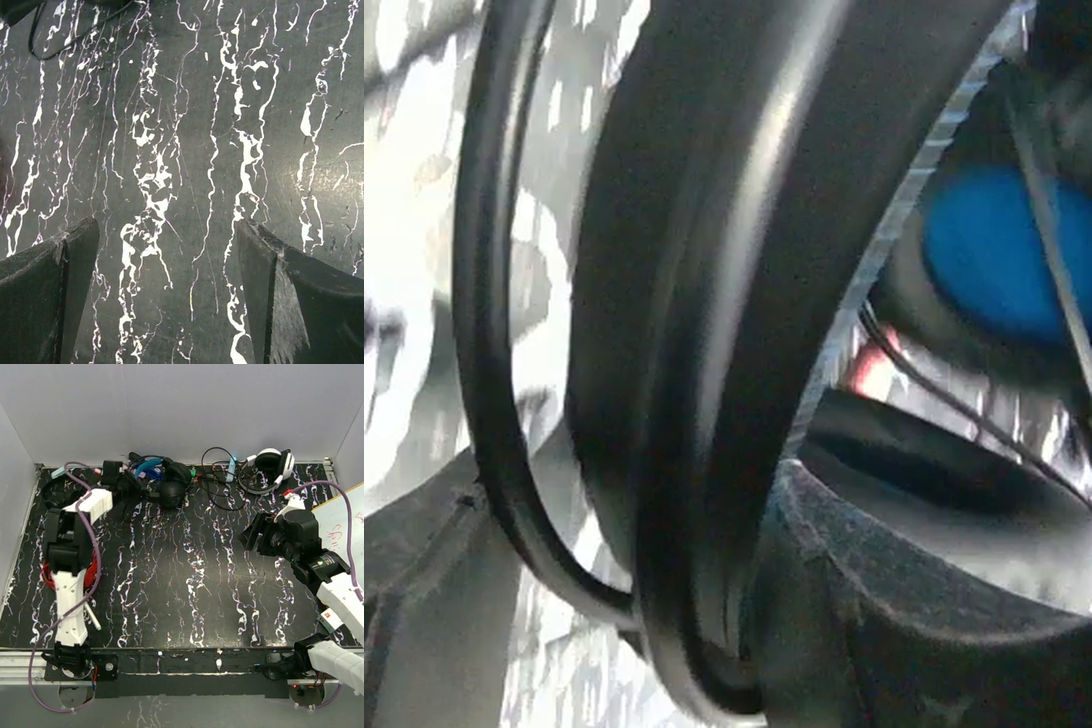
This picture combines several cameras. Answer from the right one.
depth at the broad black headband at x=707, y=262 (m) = 0.076
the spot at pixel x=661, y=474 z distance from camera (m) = 0.087
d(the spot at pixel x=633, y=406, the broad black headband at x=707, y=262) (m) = 0.019
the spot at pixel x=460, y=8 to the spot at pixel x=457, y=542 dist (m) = 0.105
